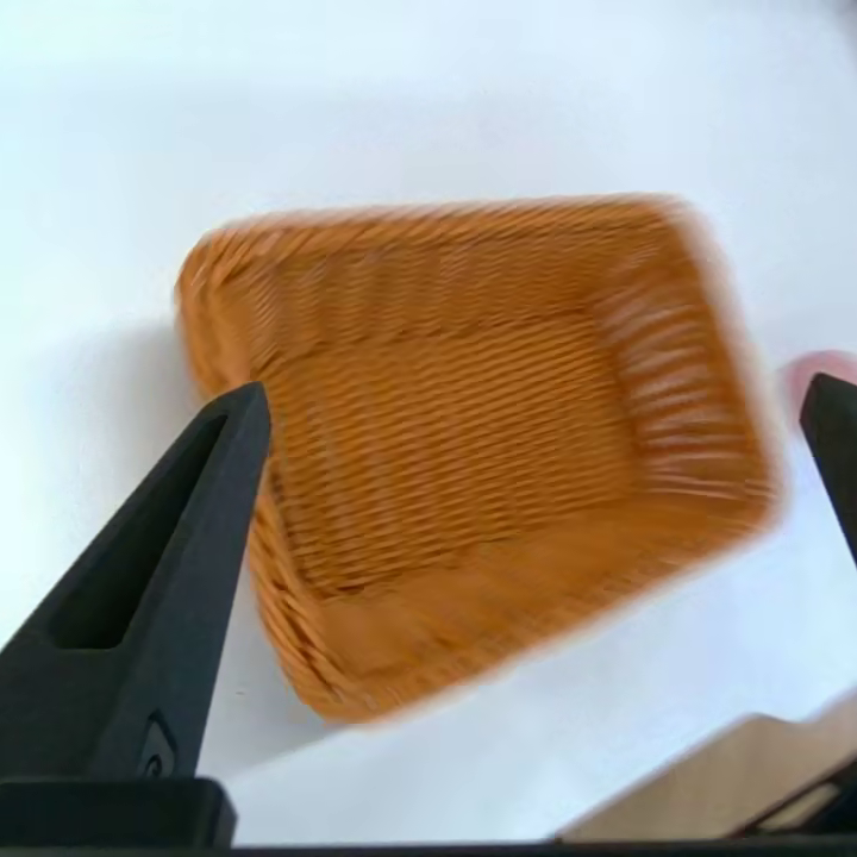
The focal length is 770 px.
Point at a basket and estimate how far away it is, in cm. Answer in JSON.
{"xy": [518, 462], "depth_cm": 44.5}
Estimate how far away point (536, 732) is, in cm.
42.2
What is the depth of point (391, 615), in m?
0.36
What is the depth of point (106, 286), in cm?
36.0
